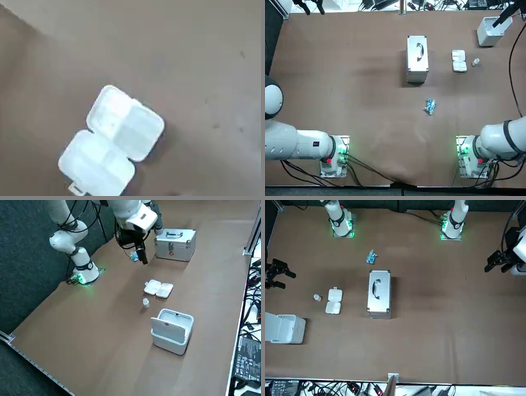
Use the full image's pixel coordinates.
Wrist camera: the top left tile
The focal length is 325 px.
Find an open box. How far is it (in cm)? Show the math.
Location: (112, 147)
Opposite edges: (79, 131), (133, 165)
Span in pixels = √((133 - 79)² + (165 - 131)²) = 64 px
Actual span ≈ 9.8 cm
Depth = focal length · actual span / span in pixels = 325 · 9.8 / 64 = 49.8 cm
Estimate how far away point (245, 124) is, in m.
0.438
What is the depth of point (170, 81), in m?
0.470
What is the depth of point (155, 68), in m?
0.476
